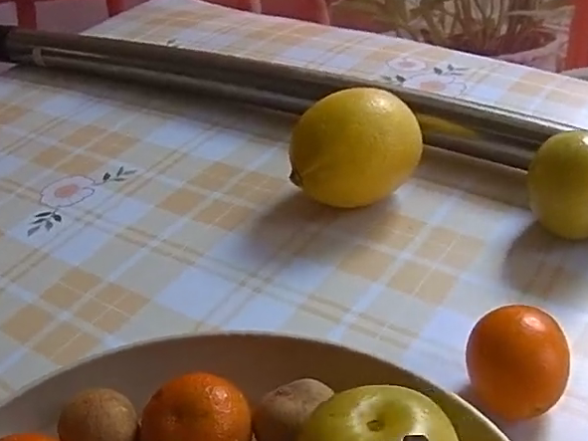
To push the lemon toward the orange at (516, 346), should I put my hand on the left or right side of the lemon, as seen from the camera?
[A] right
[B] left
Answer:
[B]
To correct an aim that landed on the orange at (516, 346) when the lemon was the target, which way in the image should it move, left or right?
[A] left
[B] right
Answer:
[A]
